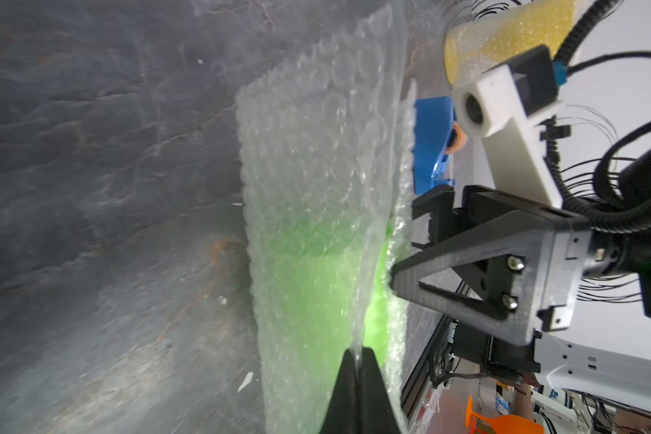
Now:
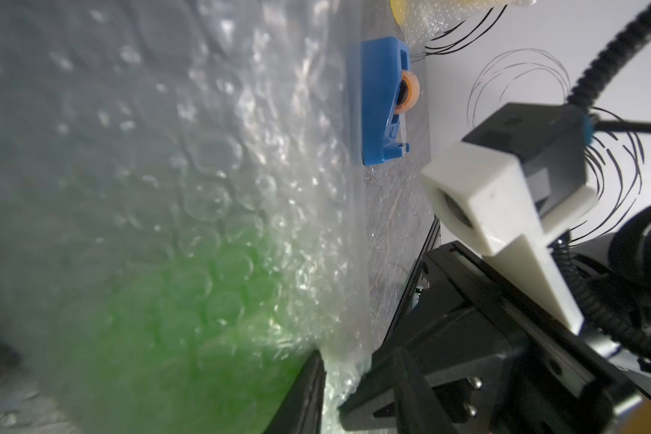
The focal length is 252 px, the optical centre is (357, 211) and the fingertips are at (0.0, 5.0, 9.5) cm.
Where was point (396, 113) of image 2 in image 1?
[446, 154]
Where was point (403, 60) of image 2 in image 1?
[455, 113]
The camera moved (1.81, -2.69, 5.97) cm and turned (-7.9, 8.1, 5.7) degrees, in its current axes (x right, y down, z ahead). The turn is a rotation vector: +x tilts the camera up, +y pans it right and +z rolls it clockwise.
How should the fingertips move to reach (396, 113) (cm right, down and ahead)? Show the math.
In image 1: (446, 154)
Lens distortion: small
Corrected for the turn = (446, 154) rotated by (7.9, -8.1, -5.7) degrees = (403, 112)
Disparity in x = 403 - 396 = 7 px, too small to triangulate
Depth: about 27.4 cm
Right of the camera: about 4.3 cm
Down from the camera: about -10.0 cm
From the fingertips = (right, down, depth) - fingertips = (4.3, -10.0, 27.4) - (0.0, 5.0, 9.5) = (4.3, -15.0, 17.9) cm
If I closed now, would that point be between the fingertips? no
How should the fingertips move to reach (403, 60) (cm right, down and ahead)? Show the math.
In image 1: (455, 113)
Lens distortion: small
Corrected for the turn = (455, 113) rotated by (7.9, -8.1, -5.7) degrees = (409, 68)
Disparity in y = 68 - 60 = 8 px, too small to triangulate
Depth: about 26.2 cm
Right of the camera: about 4.9 cm
Down from the camera: about -14.7 cm
From the fingertips = (right, down, depth) - fingertips = (4.9, -14.7, 26.2) - (0.0, 5.0, 9.5) = (4.9, -19.7, 16.7) cm
If I closed now, would that point be between the fingertips? no
